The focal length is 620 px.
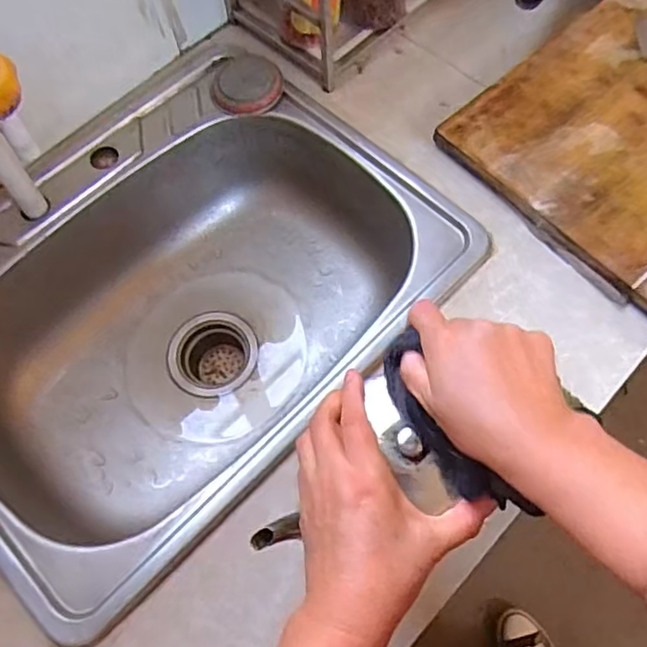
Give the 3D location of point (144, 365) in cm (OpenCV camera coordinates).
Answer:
(-21.5, 5.1, 74.0)

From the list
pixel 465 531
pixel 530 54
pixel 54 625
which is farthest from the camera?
pixel 530 54

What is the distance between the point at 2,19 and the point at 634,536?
66.3 centimetres

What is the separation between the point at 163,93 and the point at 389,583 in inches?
24.00

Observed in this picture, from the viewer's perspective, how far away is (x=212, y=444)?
0.711 m

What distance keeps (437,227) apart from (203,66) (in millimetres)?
346

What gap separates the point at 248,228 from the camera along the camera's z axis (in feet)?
2.605

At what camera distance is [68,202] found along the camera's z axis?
2.173 ft

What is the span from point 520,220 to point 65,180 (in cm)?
48.9

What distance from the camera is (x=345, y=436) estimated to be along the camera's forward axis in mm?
378

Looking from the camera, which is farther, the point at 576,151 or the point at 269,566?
the point at 576,151

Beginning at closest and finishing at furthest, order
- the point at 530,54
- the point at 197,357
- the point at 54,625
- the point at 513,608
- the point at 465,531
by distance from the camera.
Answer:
the point at 465,531 → the point at 54,625 → the point at 530,54 → the point at 197,357 → the point at 513,608

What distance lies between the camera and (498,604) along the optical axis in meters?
1.130

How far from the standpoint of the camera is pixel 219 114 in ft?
2.325

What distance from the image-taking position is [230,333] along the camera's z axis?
2.523 feet

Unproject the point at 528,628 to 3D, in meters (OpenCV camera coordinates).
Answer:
(0.369, 0.550, 1.111)

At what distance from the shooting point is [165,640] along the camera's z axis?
0.492 metres

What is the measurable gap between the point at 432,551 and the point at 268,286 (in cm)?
49.0

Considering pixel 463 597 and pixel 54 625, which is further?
pixel 463 597

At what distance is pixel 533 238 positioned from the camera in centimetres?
62.4

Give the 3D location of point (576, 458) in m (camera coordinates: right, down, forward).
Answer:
(0.127, 0.068, 0.311)

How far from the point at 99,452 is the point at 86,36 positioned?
0.452 metres

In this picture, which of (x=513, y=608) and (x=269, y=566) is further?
(x=513, y=608)
